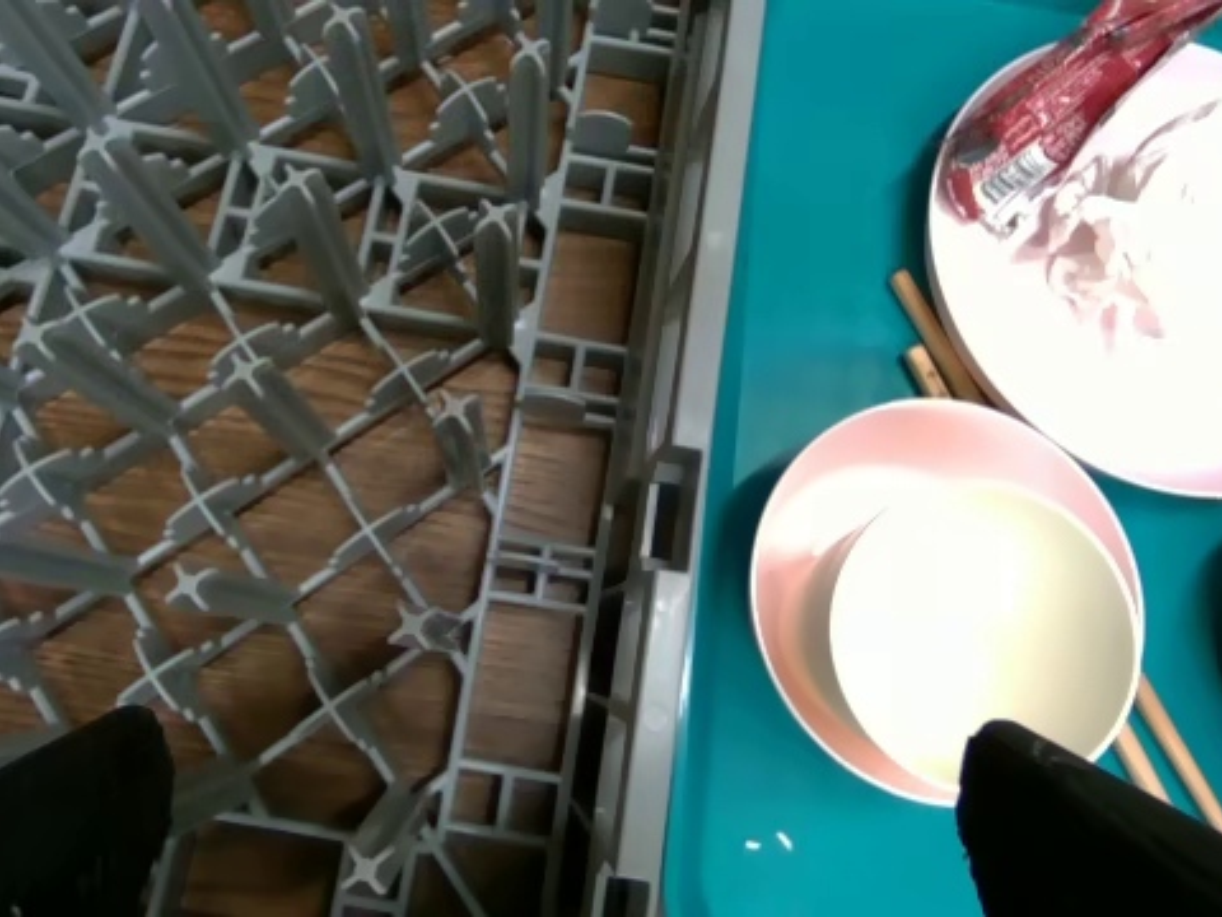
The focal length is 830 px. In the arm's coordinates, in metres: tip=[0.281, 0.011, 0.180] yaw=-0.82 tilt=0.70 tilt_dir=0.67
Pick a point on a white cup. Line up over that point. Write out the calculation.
White cup: at (986, 640)
Going straight down, the gripper lands at: (522, 695)
Error right in the image ≈ 0.113 m
Error up in the image ≈ 0.017 m
Image right, in the arm's axes = (cos(yaw), sin(yaw)) = (cos(-0.82), sin(-0.82)) = (0.682, -0.731)
Image up, in the arm's axes = (-sin(yaw), cos(yaw)) = (0.731, 0.682)
Move = error right × image right + error up × image up = 0.113 × (0.682, -0.731) + 0.017 × (0.731, 0.682) = (0.089, -0.071) m
New position = tip + move = (0.281, 0.011) + (0.089, -0.071) = (0.370, -0.060) m
Distance to move = √(0.089² + (-0.071)²) = 0.114 m
Lined up before the move (within 0.02 m)? 0.114 ≥ 0.02, so no
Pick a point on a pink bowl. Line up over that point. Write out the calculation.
Pink bowl: at (795, 561)
Going straight down, the gripper lands at: (522, 695)
Error right in the image ≈ 0.081 m
Error up in the image ≈ 0.041 m
Image right, in the arm's axes = (cos(yaw), sin(yaw)) = (cos(-0.82), sin(-0.82)) = (0.682, -0.731)
Image up, in the arm's axes = (-sin(yaw), cos(yaw)) = (0.731, 0.682)
Move = error right × image right + error up × image up = 0.081 × (0.682, -0.731) + 0.041 × (0.731, 0.682) = (0.085, -0.031) m
New position = tip + move = (0.281, 0.011) + (0.085, -0.031) = (0.366, -0.020) m
Distance to move = √(0.085² + (-0.031)²) = 0.090 m
Lined up before the move (within 0.02 m)? 0.090 ≥ 0.02, so no
